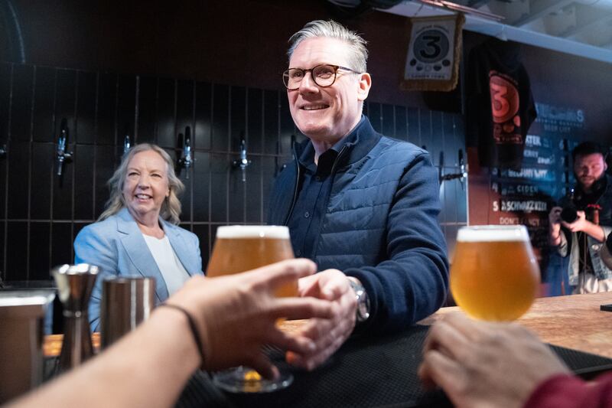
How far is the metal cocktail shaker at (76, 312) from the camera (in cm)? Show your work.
Edges: (74, 264), (79, 365)
Actual span ≈ 12.4 cm
Span in the image = sqrt((79 - 74)^2 + (365 - 264)^2) = 101 px
Focal length ≈ 510 px
Depth = focal length * actual span / span in the image = 510 * 12.4 / 101 = 62.6 cm
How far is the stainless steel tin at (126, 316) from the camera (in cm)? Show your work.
Edges: (103, 279), (103, 349)
Actual span ≈ 9.1 cm
Span in the image = 349 - 279 = 70 px
Depth = focal length * actual span / span in the image = 510 * 9.1 / 70 = 66.3 cm
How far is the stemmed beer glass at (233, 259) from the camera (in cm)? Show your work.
Edges: (251, 224), (251, 393)
Actual span ≈ 26.0 cm
Span in the image = 393 - 224 = 169 px
Depth = focal length * actual span / span in the image = 510 * 26.0 / 169 = 78.5 cm
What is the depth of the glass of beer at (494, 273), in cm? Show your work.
Edges: (494, 224), (494, 321)
Actual span ≈ 16.0 cm
Span in the image = 321 - 224 = 97 px
Depth = focal length * actual span / span in the image = 510 * 16.0 / 97 = 84.1 cm
